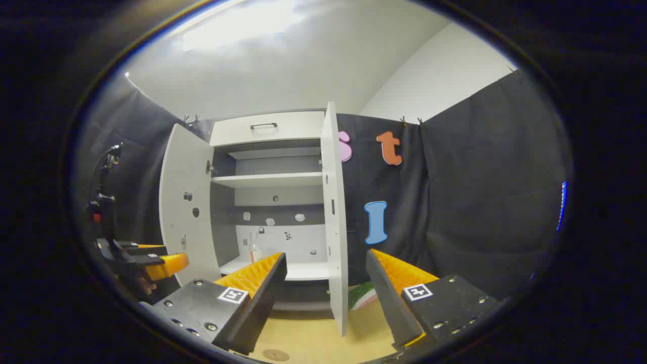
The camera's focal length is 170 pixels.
Taking depth into account, the bottle @ x=253, y=246 and the spot at x=401, y=158 are 46.3 in apart.
Looking at the bottle @ x=253, y=246 and the spot at x=235, y=130, the one further back is the bottle @ x=253, y=246.
From the lens, the spot at x=311, y=242 is about 32.8 in away.
The depth of the spot at x=363, y=227 is 38.3 in.
